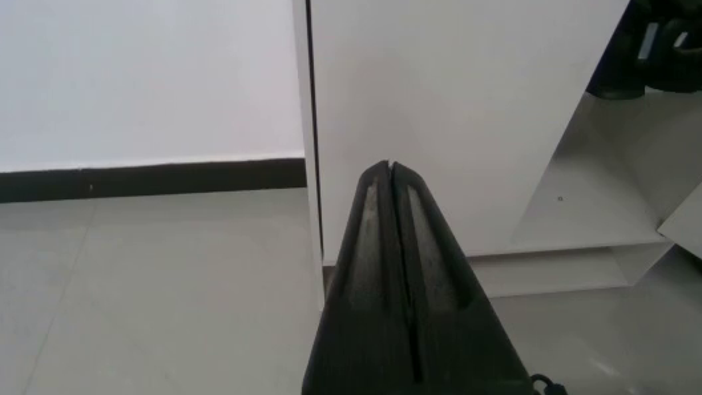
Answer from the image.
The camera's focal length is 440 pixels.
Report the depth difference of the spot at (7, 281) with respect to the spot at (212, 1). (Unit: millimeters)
~111 millimetres
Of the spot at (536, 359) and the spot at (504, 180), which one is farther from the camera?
the spot at (536, 359)
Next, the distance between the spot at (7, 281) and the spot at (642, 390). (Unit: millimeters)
~902 millimetres
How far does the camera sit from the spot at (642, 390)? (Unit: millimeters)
~564 millimetres
